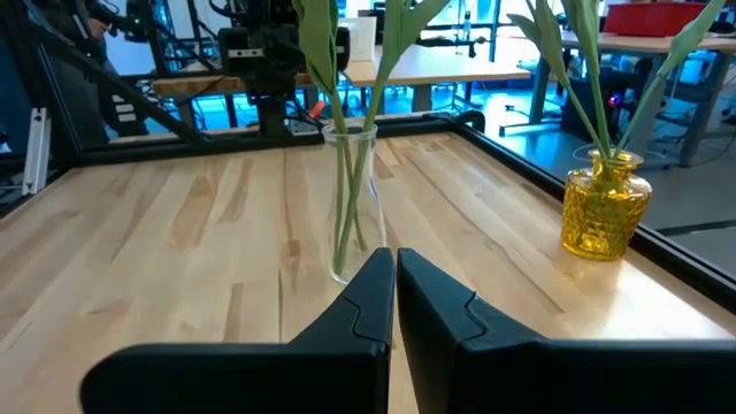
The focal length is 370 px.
Distance of the yellow vase seen at (x=606, y=193) from the lens (inches)?

From the lens, the yellow vase seen at (x=606, y=193) is about 13.5 inches away.

How long is the yellow vase seen at (x=606, y=193) at its longest point (inches)?

The object referred to as the yellow vase seen at (x=606, y=193) is roughly 3.8 inches long.

